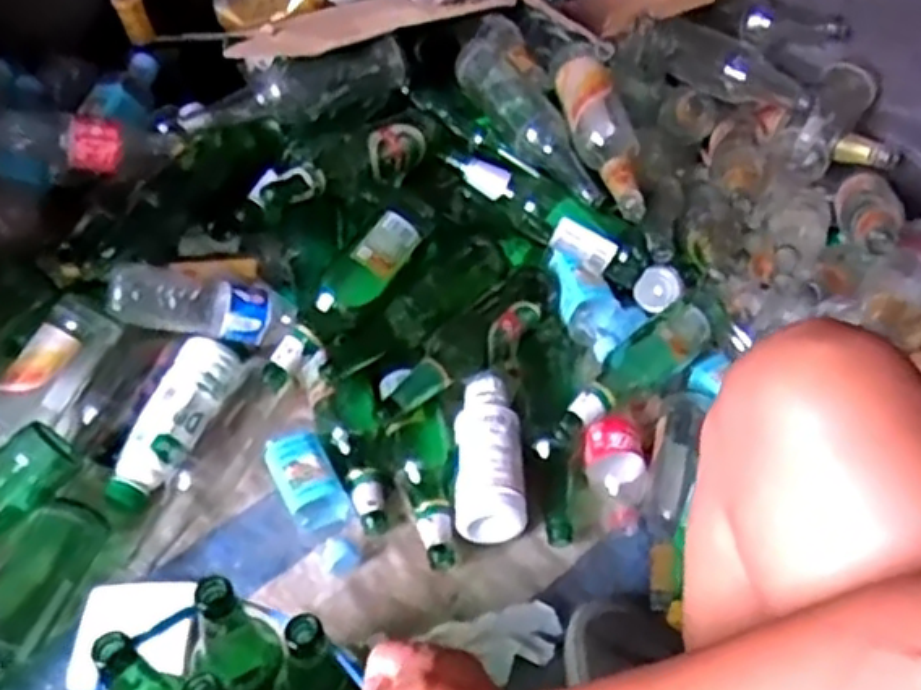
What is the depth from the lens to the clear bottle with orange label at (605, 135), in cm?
105.5
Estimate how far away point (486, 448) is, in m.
0.943
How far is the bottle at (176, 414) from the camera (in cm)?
96.8
